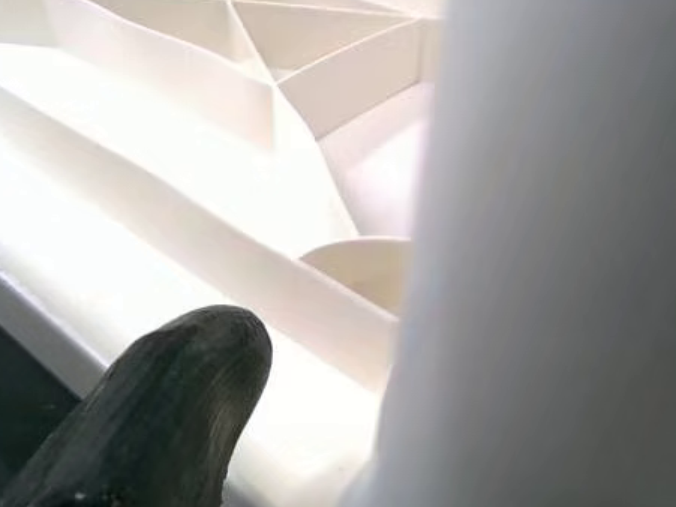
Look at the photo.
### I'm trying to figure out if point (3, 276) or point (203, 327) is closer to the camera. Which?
point (203, 327)

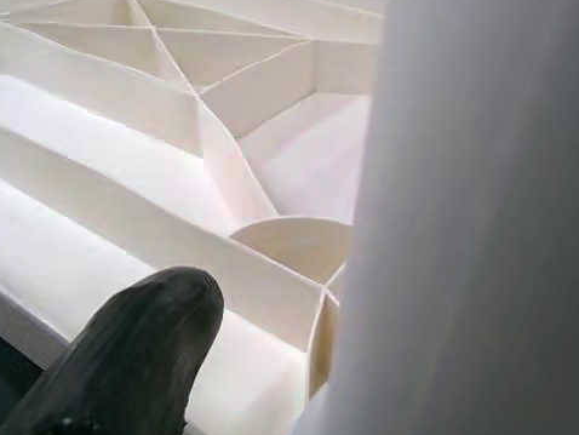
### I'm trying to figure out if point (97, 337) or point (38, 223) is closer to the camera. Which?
point (97, 337)

